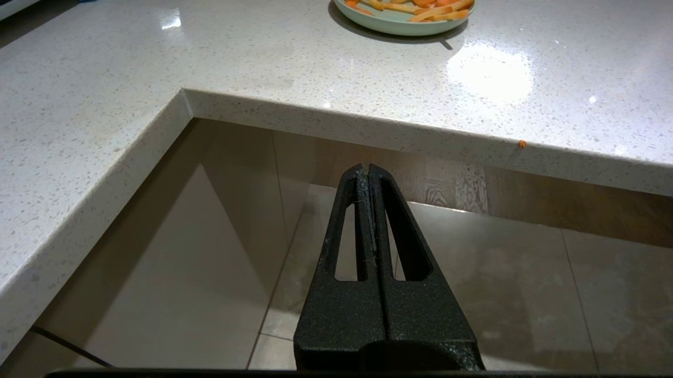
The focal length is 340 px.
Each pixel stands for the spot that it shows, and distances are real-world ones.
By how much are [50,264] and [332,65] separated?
0.300 m

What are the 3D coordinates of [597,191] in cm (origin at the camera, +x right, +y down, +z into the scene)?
(109.8, -2.0, 144.0)

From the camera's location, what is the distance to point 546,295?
112.6 cm

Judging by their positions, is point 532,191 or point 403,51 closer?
point 403,51

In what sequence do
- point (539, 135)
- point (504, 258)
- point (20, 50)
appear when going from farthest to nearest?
point (504, 258)
point (20, 50)
point (539, 135)

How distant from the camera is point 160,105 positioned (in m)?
0.311

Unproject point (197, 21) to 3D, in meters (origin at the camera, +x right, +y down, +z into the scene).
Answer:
(-0.179, -0.222, 0.430)

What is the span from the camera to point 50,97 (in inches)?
12.35

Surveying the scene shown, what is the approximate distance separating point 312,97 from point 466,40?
9.36 inches

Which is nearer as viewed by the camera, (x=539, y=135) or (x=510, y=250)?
(x=539, y=135)

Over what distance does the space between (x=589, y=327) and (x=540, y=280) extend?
18.5 centimetres

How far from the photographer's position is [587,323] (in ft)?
3.506

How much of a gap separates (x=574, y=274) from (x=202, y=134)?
1.298 metres

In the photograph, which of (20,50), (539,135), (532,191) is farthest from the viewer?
(532,191)

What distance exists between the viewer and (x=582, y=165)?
0.309 meters

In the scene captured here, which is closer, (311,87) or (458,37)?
(311,87)

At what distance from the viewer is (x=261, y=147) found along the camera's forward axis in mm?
627

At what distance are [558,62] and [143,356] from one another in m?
0.594

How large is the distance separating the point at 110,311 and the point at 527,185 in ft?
5.031

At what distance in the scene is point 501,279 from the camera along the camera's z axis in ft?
3.786

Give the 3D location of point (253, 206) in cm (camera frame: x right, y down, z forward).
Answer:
(-16.2, 2.0, 64.9)

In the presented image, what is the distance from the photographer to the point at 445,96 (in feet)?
1.123

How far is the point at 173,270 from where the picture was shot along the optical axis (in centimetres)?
41.0
